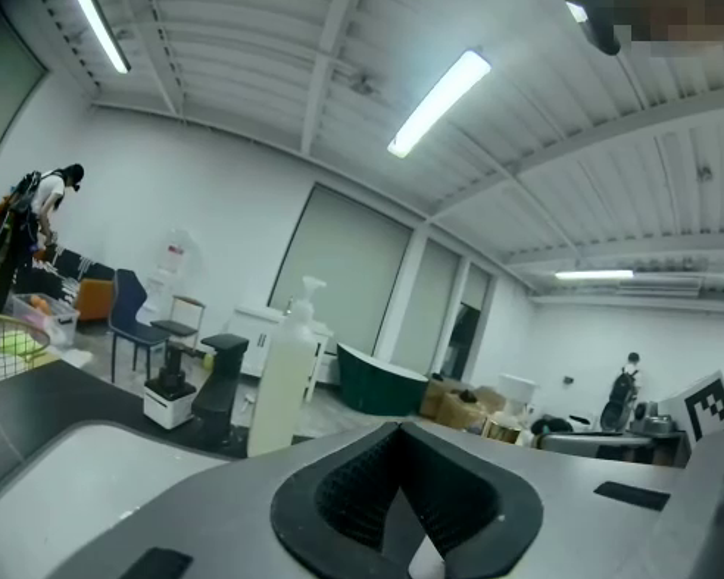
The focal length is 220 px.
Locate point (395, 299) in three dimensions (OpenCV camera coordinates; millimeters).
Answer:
(480, 136, 3202)

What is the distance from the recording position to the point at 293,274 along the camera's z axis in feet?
9.407

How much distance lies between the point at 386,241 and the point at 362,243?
0.370m

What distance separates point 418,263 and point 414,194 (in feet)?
3.389

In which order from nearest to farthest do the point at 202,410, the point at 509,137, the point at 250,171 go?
the point at 202,410, the point at 509,137, the point at 250,171

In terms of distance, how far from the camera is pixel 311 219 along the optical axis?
2971 millimetres

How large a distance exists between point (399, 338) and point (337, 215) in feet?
6.581

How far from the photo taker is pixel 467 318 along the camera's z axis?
12.199 ft

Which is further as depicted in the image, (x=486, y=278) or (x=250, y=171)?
(x=486, y=278)

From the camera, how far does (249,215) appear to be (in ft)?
8.753

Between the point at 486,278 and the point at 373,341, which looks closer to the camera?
the point at 373,341

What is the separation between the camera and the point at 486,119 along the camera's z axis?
152.6 centimetres

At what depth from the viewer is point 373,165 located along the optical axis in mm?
2793

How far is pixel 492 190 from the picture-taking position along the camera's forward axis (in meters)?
2.136

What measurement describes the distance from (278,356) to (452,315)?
3.551 meters

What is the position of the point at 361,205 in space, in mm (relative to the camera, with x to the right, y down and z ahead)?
(-26, -1235, 3193)

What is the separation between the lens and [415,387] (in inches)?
98.95

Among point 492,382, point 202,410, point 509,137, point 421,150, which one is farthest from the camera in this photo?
point 492,382

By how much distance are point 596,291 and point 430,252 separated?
3.178m

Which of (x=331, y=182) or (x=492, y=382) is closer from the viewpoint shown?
(x=331, y=182)

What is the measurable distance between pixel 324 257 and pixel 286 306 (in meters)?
0.808

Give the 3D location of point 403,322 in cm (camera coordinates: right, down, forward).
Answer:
(63.0, 49.8, 327.9)

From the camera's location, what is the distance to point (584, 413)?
2267 mm
